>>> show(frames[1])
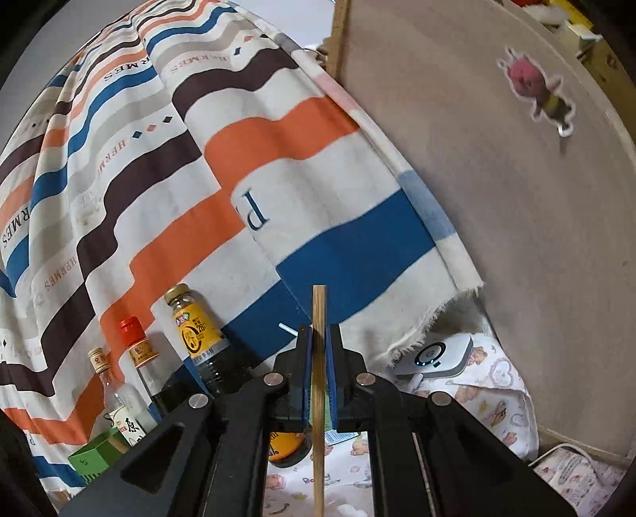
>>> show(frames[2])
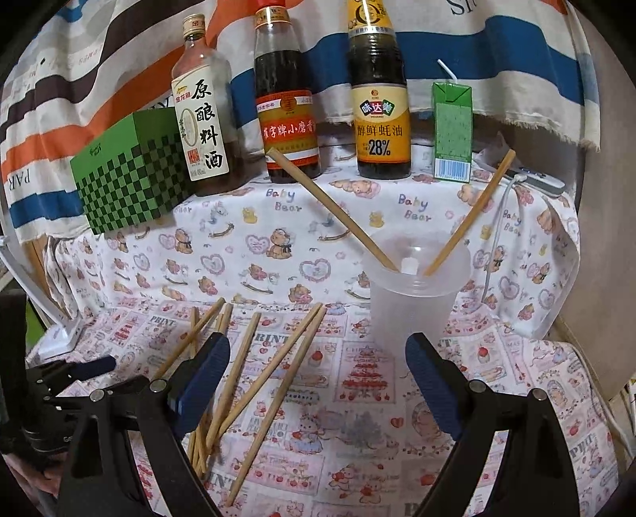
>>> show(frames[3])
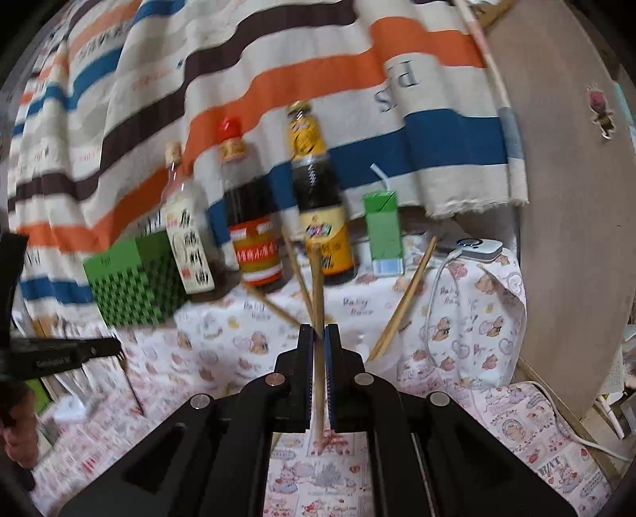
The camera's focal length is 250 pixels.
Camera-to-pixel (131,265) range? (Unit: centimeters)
The depth is 27.4 cm.
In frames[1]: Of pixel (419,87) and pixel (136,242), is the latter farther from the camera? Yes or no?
Yes.
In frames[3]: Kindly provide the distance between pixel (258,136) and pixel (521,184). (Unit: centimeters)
About 36.3 cm apart.
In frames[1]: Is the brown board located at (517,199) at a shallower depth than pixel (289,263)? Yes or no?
Yes.
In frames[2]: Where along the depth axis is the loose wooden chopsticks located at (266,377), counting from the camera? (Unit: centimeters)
I'd estimate 21.6 cm.
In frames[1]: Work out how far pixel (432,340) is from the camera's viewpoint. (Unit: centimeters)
Depth: 27.8 cm.
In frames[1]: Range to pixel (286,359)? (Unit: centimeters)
Maybe 9.9 cm.
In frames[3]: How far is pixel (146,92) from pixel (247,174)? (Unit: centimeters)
About 28.4 cm.
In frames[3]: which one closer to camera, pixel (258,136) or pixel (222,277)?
The closer one is pixel (258,136).
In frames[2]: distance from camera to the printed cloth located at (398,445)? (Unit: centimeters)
Maybe 14.3 cm.
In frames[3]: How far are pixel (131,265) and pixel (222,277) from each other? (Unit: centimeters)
Around 14.7 cm.
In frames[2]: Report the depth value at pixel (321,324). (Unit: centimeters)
I'd estimate 27.3 cm.
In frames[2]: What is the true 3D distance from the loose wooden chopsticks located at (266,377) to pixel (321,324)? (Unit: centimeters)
Best guess: 8.9 cm.
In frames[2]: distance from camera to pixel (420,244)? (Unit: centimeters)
It's about 23.8 cm away.
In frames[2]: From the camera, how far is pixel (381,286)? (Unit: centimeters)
Close to 17.8 cm.
